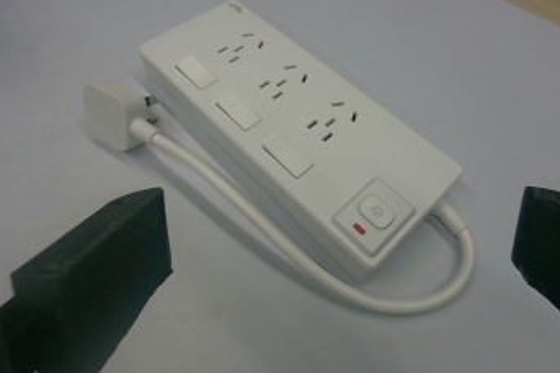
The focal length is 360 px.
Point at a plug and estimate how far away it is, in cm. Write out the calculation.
Position in the image: (115, 105)
Edges: (120, 85), (120, 149)
Apparent size = 149 − 85 = 64 px
Real size ≈ 3.8 cm
Distance from the camera = focal length × real size ÷ apparent size = 360 × 3.8 ÷ 64 = 21.4 cm
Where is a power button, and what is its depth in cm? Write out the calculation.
Position in the image: (377, 213)
Edges: (364, 199), (389, 224)
Apparent size = √((389 − 364)² + (224 − 199)²) = 35 px
Real size ≈ 1.8 cm
Distance from the camera = focal length × real size ÷ apparent size = 360 × 1.8 ÷ 35 = 18.5 cm
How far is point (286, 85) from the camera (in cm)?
23.0
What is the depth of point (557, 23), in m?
0.32
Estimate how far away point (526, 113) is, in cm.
26.1
